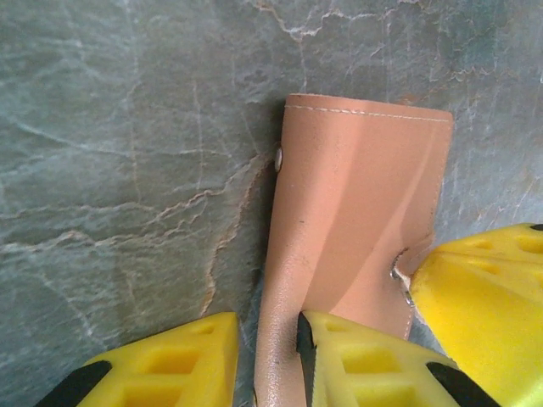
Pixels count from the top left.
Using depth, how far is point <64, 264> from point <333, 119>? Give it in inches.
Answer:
2.5
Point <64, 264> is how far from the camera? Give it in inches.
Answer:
2.4
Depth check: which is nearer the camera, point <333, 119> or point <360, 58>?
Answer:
point <333, 119>
